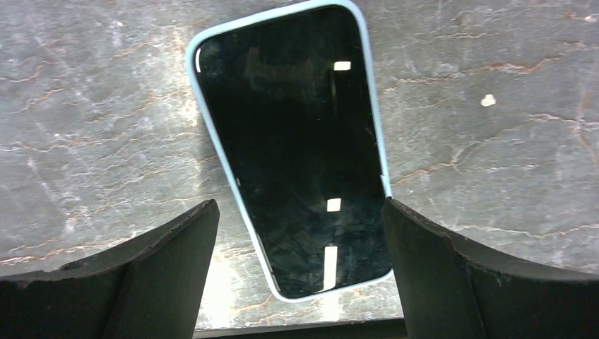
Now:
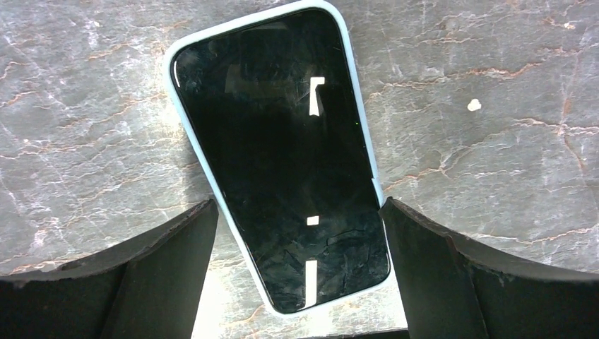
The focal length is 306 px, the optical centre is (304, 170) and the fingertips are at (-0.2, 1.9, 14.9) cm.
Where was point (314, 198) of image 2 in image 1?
[323, 190]
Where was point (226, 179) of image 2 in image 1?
[240, 167]
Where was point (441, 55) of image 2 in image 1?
[455, 50]
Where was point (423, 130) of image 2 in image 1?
[435, 125]
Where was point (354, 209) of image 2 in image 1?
[362, 203]
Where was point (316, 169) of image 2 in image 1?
[327, 163]
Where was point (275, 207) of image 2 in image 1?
[285, 196]
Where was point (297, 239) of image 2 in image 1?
[305, 229]
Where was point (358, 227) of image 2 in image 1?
[364, 221]
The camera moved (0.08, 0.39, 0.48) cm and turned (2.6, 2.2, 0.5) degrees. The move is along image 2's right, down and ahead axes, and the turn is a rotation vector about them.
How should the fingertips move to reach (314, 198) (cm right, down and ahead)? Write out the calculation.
In image 1: (323, 190)
Lens distortion: small
With the camera's turn undone = (323, 190) rotated by (-2.6, -2.2, -0.5) degrees = (312, 204)
Parallax in y = 204 − 198 = 6 px, too small to triangulate
Depth ≈ 15.3 cm
Right of the camera = (x − centre x) × depth / focal length = (314 − 304) × 15.3 / 306 = 0.5 cm
Down from the camera = (y − centre y) × depth / focal length = (198 − 170) × 15.3 / 306 = 1.4 cm
From the fingertips = (right, down, depth) − fingertips = (0.5, 1.4, 15.3) − (-0.2, 1.9, 14.9) = (0.7, -0.5, 0.4) cm
Would closing now pinch that exact spot? maybe
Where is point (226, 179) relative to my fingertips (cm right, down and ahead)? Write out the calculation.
In image 1: (240, 167)
Lens distortion: small
With the camera's turn undone = (240, 167) rotated by (-2.6, -2.2, -0.5) degrees = (228, 182)
Parallax in y = 182 − 179 = 3 px, too small to triangulate
Depth ≈ 14.4 cm
Right of the camera = (x − centre x) × depth / focal length = (226 − 304) × 14.4 / 306 = -3.7 cm
Down from the camera = (y − centre y) × depth / focal length = (179 − 170) × 14.4 / 306 = 0.4 cm
From the fingertips = (right, down, depth) − fingertips = (-3.7, 0.4, 14.4) − (-0.2, 1.9, 14.9) = (-3.5, -1.5, -0.5) cm
Would closing now pinch that exact spot? maybe
